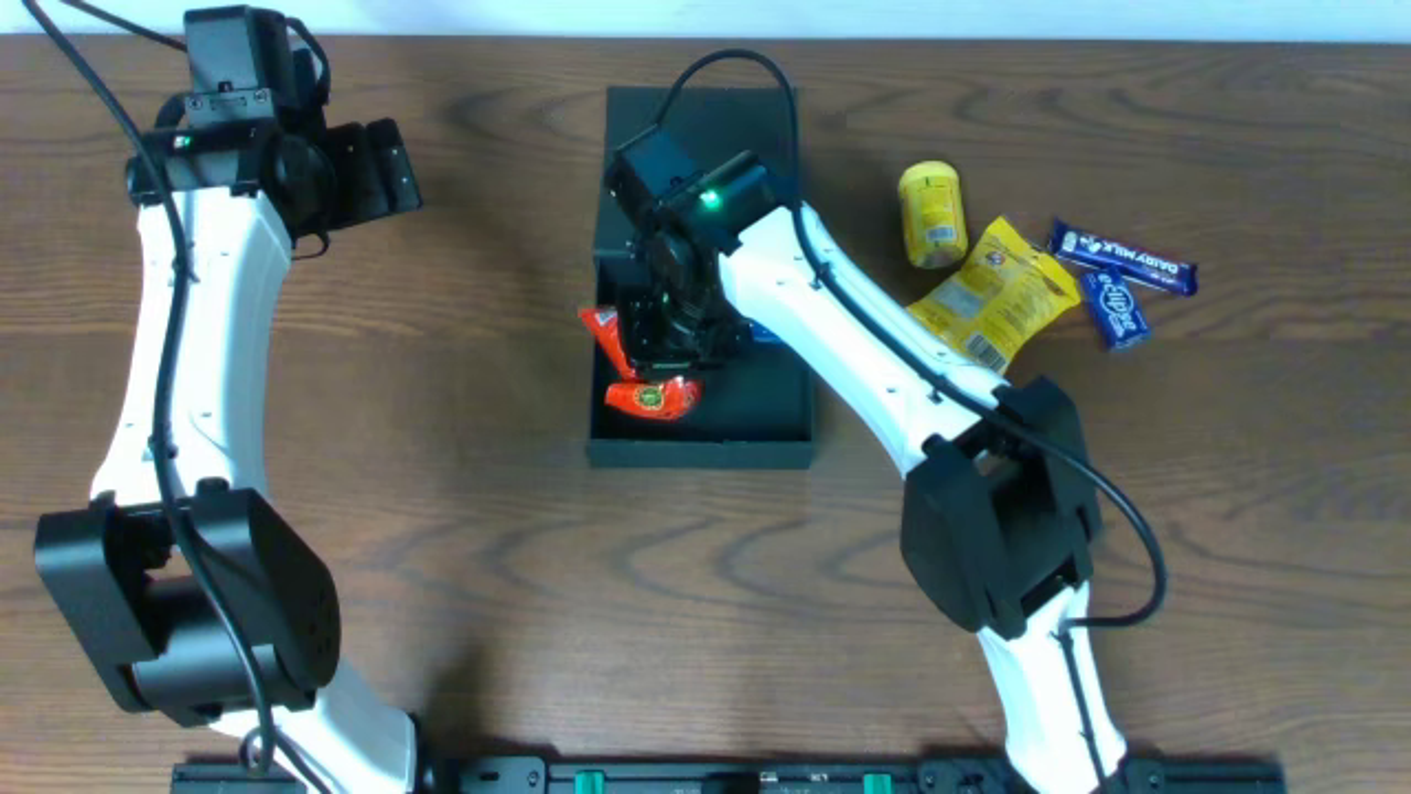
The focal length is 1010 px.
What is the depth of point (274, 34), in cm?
60.8
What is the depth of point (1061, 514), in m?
0.523
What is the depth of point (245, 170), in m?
0.527
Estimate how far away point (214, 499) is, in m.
0.429
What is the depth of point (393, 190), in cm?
73.9
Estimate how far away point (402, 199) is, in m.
0.741
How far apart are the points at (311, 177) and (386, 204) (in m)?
0.126
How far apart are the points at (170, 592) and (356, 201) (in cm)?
33.7
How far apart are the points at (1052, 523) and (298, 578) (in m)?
0.379
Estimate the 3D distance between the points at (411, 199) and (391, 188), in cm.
1.6
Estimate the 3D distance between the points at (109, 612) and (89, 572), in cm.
2.3
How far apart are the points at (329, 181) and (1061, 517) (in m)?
0.503
